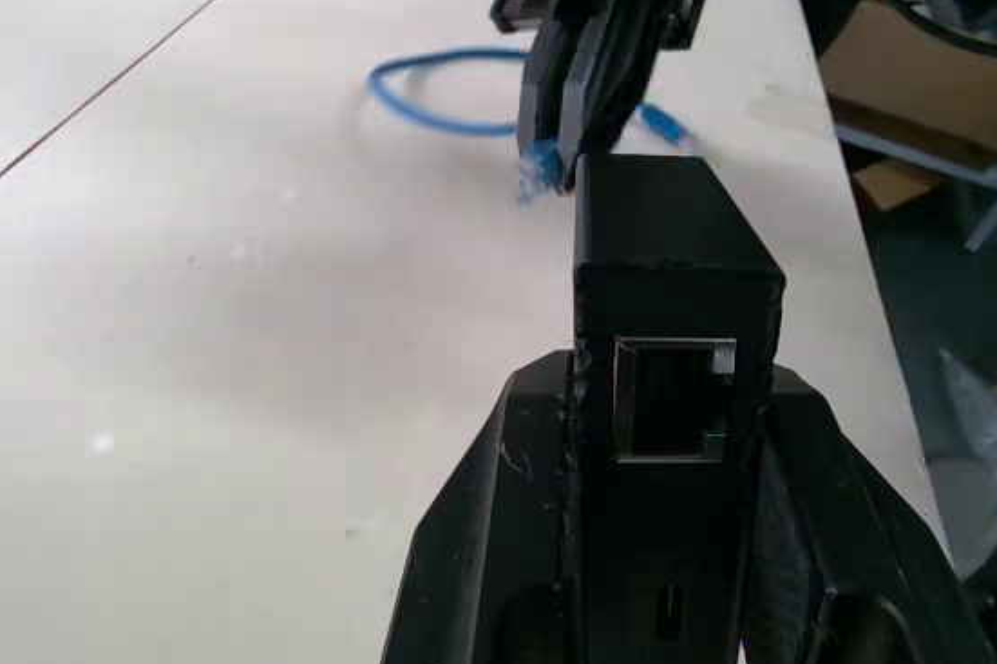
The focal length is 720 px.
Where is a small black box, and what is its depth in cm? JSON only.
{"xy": [679, 284], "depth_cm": 6.9}
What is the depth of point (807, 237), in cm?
36.1
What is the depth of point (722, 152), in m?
0.403
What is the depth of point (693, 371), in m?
0.073
